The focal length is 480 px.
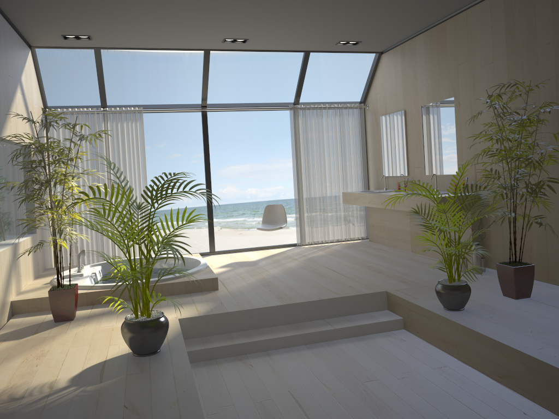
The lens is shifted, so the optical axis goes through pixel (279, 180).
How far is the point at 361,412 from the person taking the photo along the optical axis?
2715mm

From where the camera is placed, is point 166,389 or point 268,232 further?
point 268,232

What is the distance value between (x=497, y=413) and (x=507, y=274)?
58.3 inches

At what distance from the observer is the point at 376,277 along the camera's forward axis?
4.86 meters

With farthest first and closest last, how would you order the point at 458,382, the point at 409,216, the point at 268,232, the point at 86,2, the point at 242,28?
the point at 268,232, the point at 409,216, the point at 242,28, the point at 86,2, the point at 458,382

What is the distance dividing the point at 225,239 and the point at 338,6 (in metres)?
13.2

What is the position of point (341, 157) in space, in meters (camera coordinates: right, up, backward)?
(0.94, 0.35, -7.30)

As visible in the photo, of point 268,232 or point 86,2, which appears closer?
point 86,2

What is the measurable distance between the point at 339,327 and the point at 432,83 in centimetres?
328

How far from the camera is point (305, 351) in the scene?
12.1 ft

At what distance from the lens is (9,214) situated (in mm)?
4527

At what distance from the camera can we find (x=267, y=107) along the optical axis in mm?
6985

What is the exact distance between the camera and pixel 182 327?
3830 mm

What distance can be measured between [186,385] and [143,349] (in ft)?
1.83

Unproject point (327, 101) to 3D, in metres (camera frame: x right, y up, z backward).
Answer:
(1.74, 2.86, -17.42)

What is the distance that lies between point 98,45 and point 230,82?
11.6m

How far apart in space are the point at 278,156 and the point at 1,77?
13.3m

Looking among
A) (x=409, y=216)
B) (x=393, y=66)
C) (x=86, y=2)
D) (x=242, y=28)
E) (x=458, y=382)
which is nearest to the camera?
(x=458, y=382)

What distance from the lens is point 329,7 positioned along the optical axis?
16.1 ft

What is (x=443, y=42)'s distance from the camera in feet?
18.1

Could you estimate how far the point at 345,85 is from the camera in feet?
57.0

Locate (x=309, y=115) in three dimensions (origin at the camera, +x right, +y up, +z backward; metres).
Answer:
(0.44, 0.97, -7.19)

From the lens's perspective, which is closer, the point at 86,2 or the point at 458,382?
the point at 458,382
